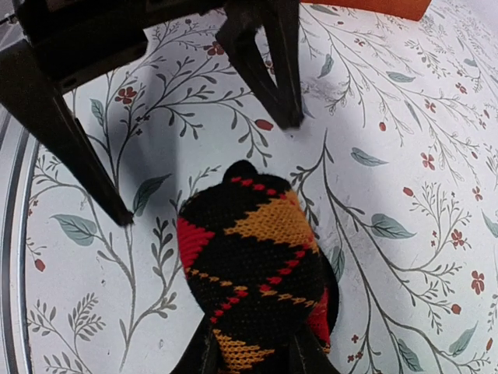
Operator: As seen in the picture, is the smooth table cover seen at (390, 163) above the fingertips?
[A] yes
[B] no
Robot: A
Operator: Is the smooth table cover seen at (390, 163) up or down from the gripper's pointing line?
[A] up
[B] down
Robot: A
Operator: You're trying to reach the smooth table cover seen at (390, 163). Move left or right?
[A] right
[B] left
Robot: A
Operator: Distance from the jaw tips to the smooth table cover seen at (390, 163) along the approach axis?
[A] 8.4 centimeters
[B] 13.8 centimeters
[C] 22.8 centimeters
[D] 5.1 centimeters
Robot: A
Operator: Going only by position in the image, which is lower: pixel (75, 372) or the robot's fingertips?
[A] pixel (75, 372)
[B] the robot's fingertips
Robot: A
